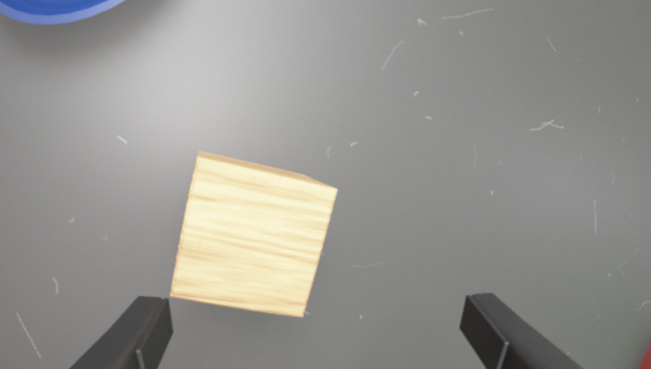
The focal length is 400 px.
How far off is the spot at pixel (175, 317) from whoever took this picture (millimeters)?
About 140 millimeters
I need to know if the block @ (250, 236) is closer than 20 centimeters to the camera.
Yes
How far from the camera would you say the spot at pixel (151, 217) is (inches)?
About 5.2 inches
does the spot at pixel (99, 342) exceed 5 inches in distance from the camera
No
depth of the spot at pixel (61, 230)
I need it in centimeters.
About 12.3 centimeters
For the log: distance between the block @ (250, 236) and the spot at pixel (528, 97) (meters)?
About 0.154 meters
